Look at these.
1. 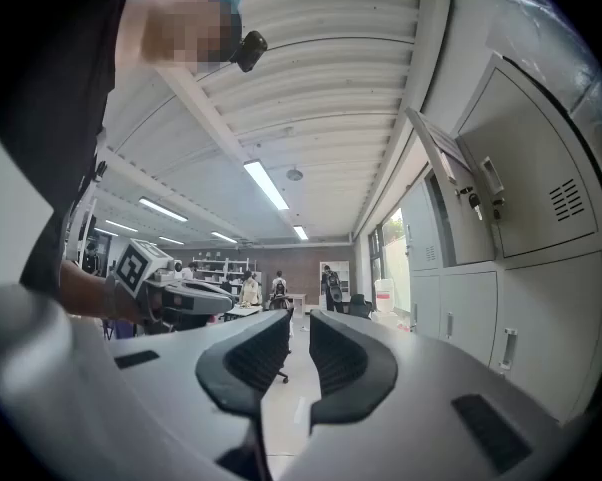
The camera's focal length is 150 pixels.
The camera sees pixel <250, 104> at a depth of 111 centimeters.
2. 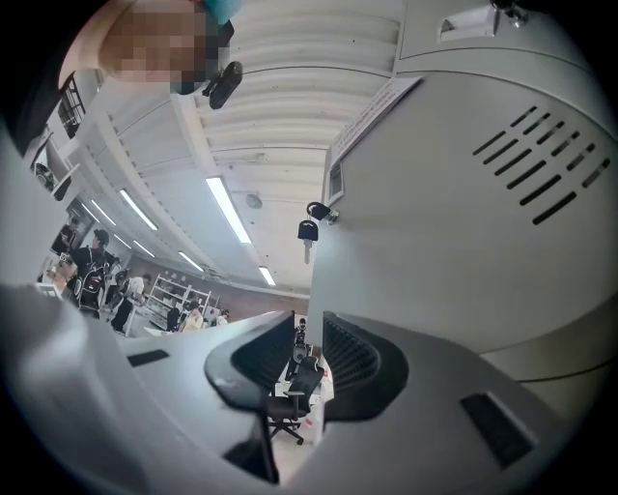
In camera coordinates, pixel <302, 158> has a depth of 140 centimeters.
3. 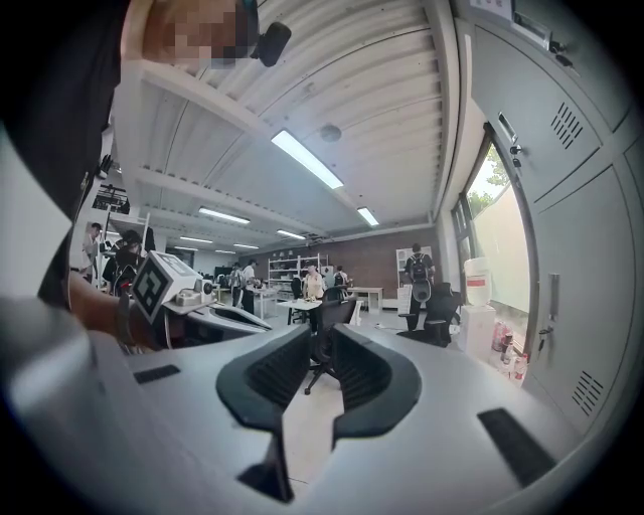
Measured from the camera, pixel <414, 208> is 354 centimeters away.
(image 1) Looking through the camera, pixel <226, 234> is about 448 centimeters away.
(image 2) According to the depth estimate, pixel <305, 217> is 212 centimeters from the camera.
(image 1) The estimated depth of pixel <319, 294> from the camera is 443 centimeters.
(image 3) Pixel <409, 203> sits 328 centimeters from the camera.
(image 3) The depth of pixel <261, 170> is 219 centimeters.
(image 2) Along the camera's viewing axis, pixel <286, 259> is 331 centimeters out.
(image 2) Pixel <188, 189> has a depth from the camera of 187 centimeters.
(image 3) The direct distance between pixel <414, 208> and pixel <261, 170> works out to 363 centimeters.
